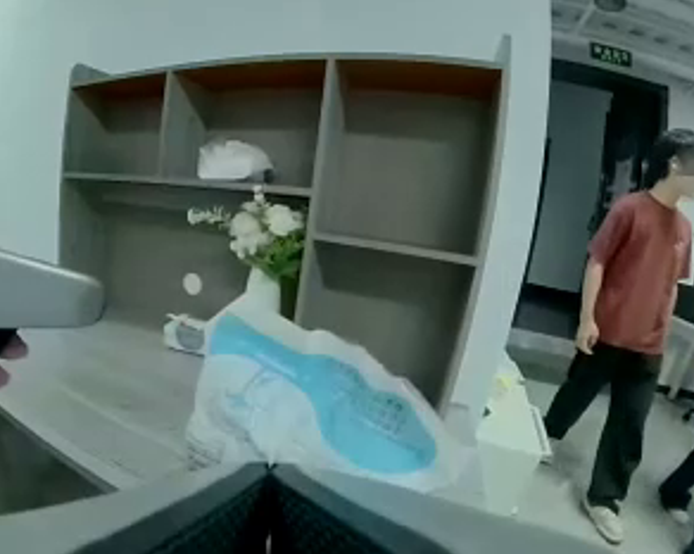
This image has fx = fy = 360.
Question: how far away is the crumpled white-and-blue wrapper located at <319, 391> from the spot at pixel <8, 407>
Report lengths in millimeters.
Answer: 511 mm.

Question: Taking the crumpled white-and-blue wrapper located at <319, 391> as the reference, how far behind it is the spot at pixel <364, 250> in depth? Report lengths in millimeters.
Answer: 532 mm.

Question: What's nearer the camera in this picture, the spot at pixel <250, 502> or the spot at pixel <562, 89>?
Answer: The spot at pixel <250, 502>.

Question: The spot at pixel <286, 483> — depth? Report lengths in millimeters.
Answer: 93 mm.

Question: In the actual world, the spot at pixel <203, 219> is how far from the spot at pixel <250, 502>? Report lengths in millimeters.
Answer: 531 mm.

Question: If you measured straight from the spot at pixel <585, 198> to the spot at pixel <562, 89> with a ruler, what would you get? Report lengths in millimeters.
Answer: 1095 mm.

Question: which of the spot at pixel <585, 198> and the spot at pixel <203, 219> does the camera see from farther away
Answer: The spot at pixel <585, 198>.

